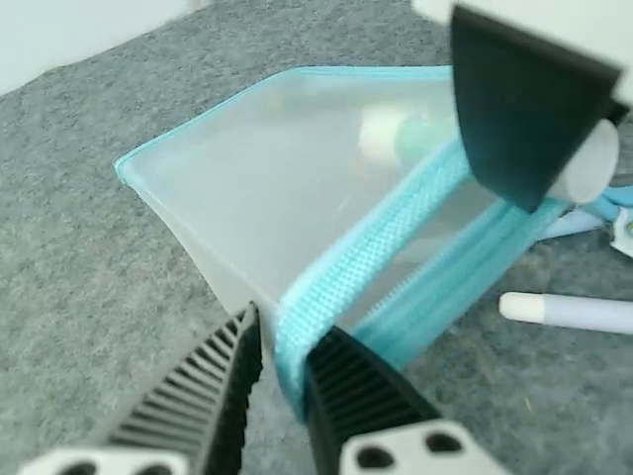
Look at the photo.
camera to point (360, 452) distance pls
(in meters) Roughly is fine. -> 0.07 m
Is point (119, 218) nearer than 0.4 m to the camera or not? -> Yep
